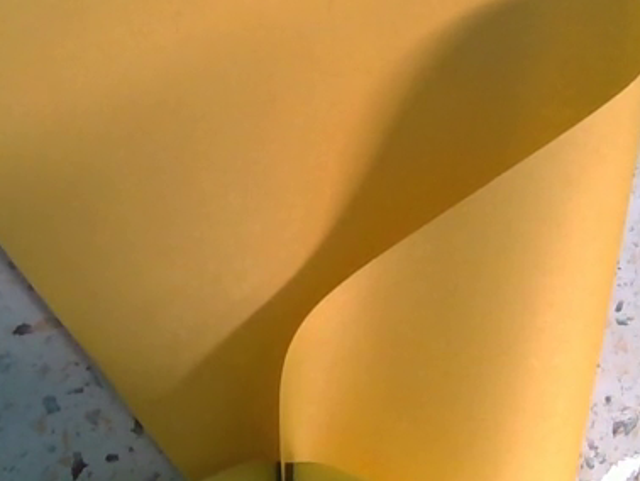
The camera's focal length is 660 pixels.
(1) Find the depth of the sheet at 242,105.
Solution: The camera is separated from the sheet at 242,105 by 9.0 cm.
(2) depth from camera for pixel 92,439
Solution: Along the camera's viewing axis, pixel 92,439 is 8.4 cm out.
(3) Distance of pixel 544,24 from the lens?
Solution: Along the camera's viewing axis, pixel 544,24 is 11.1 cm out.
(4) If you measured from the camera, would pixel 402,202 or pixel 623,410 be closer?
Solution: Of pixel 402,202 and pixel 623,410, the camera is closer to pixel 402,202.
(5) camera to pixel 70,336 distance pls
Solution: Pixel 70,336 is at a depth of 8.2 cm.
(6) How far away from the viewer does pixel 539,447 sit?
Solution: From where the picture was taken, pixel 539,447 is about 10.7 cm away.
